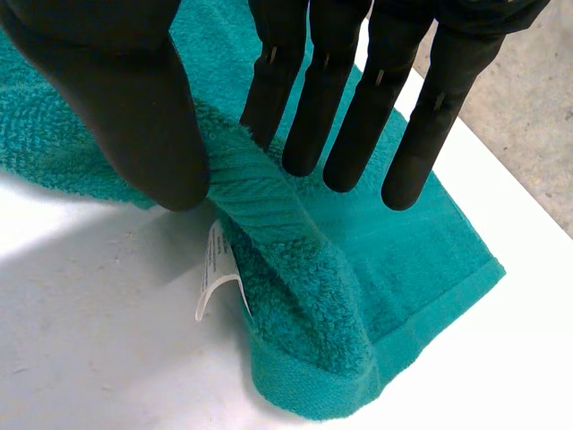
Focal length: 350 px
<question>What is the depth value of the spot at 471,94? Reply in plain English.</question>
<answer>Along the camera's viewing axis, the spot at 471,94 is 54.4 cm out.</answer>
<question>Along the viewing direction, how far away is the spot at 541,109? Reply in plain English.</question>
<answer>Seen from the camera, the spot at 541,109 lies at a depth of 49.9 cm.</answer>
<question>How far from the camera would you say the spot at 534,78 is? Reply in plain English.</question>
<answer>Looking through the camera, the spot at 534,78 is about 48.9 cm away.</answer>
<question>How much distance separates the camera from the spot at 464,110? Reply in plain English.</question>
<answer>From where the picture was taken, the spot at 464,110 is about 55.8 cm away.</answer>
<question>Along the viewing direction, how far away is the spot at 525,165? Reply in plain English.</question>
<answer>The range from the camera to the spot at 525,165 is 53.6 cm.</answer>
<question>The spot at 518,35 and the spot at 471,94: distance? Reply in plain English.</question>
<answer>Measured in 3D, the distance from the spot at 518,35 to the spot at 471,94 is 9.3 cm.</answer>
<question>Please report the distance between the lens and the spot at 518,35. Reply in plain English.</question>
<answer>The distance between the lens and the spot at 518,35 is 47.9 cm.</answer>
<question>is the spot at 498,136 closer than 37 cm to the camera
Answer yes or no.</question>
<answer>No.</answer>
